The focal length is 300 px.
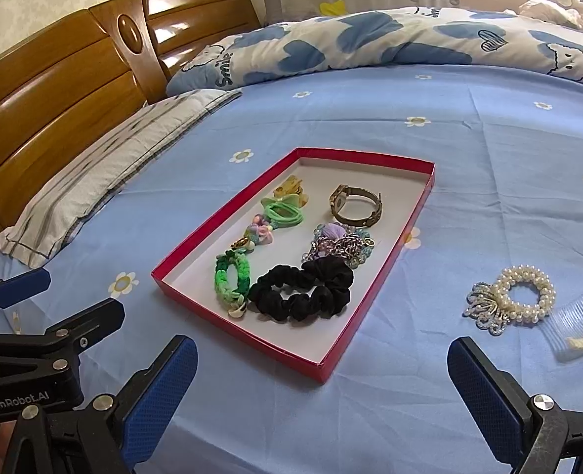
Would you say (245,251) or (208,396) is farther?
(245,251)

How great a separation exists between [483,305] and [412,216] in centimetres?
11.3

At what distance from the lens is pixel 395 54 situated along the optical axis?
75.6 cm

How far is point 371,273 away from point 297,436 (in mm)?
154

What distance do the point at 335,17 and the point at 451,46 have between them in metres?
0.42

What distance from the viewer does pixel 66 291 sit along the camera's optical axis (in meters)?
0.36

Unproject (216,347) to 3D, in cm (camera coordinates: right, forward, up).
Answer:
(-6.5, 24.1, -9.2)

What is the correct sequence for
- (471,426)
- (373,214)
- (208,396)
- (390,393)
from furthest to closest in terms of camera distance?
(373,214) > (208,396) > (390,393) > (471,426)

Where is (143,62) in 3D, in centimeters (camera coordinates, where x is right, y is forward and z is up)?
(-60.3, 96.2, 69.4)

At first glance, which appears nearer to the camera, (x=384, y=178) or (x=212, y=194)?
(x=384, y=178)

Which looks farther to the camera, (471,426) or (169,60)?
(169,60)

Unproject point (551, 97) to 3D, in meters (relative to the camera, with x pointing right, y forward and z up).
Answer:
(0.625, 0.482, 0.359)

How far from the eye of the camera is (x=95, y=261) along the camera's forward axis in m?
0.40

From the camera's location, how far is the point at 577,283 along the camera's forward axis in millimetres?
185

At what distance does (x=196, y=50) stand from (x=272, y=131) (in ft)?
3.20

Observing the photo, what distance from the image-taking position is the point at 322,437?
0.544ft

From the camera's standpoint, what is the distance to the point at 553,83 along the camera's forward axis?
0.53 m

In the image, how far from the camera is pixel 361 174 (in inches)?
15.70

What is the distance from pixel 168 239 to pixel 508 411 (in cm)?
40.3

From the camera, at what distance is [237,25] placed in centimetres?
136.4

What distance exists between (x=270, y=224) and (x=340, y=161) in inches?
5.84

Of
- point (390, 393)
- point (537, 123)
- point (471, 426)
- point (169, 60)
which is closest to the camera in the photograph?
point (471, 426)

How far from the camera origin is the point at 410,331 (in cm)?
21.2
